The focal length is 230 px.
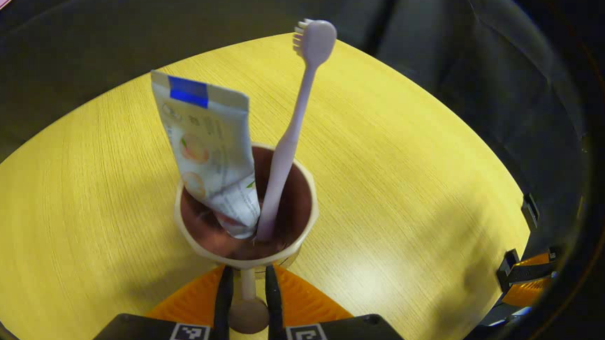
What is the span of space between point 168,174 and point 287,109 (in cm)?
18.4

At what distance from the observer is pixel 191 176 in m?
0.094

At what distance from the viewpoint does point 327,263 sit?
196mm

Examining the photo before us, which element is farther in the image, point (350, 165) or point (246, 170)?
point (350, 165)

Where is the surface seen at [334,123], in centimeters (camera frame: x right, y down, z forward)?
(4.6, -7.2, 30.2)

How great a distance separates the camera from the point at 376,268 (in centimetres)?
20.1

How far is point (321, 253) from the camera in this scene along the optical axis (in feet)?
0.661

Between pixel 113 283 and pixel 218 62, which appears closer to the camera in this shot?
pixel 113 283

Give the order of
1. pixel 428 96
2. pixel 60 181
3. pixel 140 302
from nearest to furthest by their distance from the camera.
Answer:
pixel 140 302 < pixel 60 181 < pixel 428 96

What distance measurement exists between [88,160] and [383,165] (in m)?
0.394

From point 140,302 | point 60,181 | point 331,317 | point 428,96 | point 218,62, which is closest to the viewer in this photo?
point 331,317

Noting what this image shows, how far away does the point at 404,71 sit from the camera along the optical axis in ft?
2.145

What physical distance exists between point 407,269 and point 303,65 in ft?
1.299

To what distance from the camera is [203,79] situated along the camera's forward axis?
31.7 centimetres

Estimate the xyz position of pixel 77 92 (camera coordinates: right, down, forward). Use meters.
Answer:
(-0.355, -0.153, 0.202)

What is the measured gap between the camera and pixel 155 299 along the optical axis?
0.458 feet

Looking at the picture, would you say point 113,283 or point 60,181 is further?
point 60,181

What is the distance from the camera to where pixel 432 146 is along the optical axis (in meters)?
0.322

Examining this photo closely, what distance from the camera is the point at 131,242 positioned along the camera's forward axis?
0.536ft

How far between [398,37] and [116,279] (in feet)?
2.940

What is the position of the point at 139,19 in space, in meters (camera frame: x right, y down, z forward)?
(-0.217, -0.260, 0.188)

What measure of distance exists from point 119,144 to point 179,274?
20.9 centimetres

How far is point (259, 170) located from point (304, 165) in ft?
0.376
